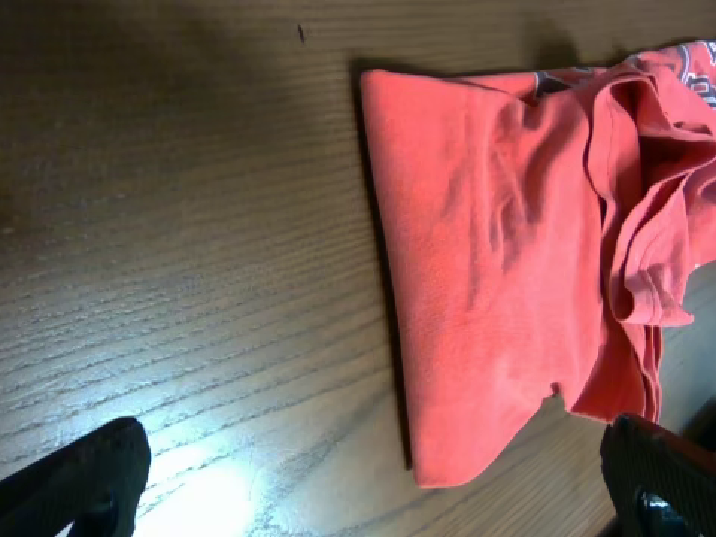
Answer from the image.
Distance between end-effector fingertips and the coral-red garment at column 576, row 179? 0.185m.
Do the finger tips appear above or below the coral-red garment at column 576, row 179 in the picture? Below.
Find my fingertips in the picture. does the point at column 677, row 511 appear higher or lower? Lower.
